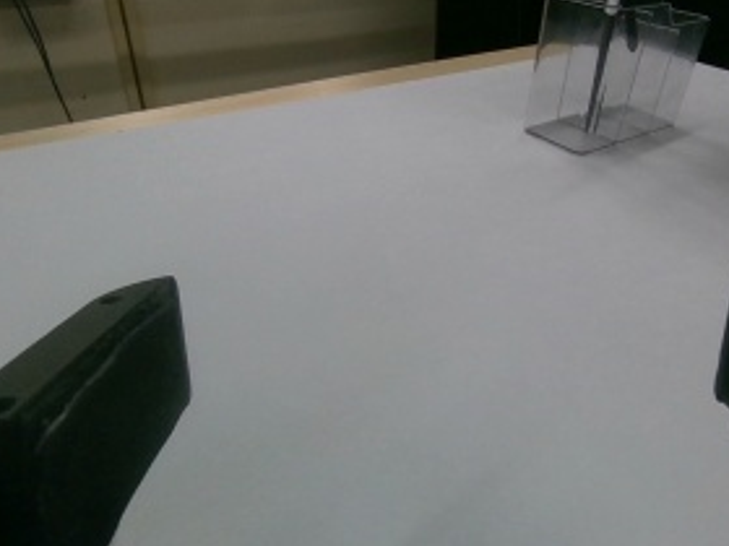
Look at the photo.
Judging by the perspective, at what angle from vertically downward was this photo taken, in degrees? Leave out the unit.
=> 54
